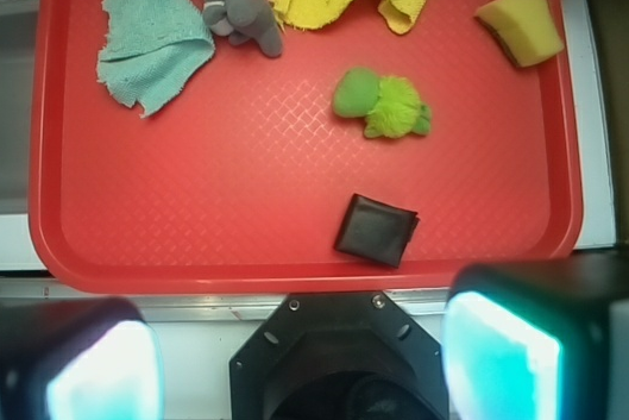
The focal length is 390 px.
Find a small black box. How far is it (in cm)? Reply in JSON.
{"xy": [376, 231], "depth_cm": 27.1}
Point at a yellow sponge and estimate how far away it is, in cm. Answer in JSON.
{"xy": [519, 25], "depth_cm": 27.7}
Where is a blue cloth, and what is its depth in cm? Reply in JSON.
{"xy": [150, 35], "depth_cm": 29.8}
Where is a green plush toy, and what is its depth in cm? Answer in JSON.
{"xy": [384, 106], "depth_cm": 26.8}
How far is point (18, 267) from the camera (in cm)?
31.1
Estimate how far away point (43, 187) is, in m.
0.287
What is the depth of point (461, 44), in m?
0.303
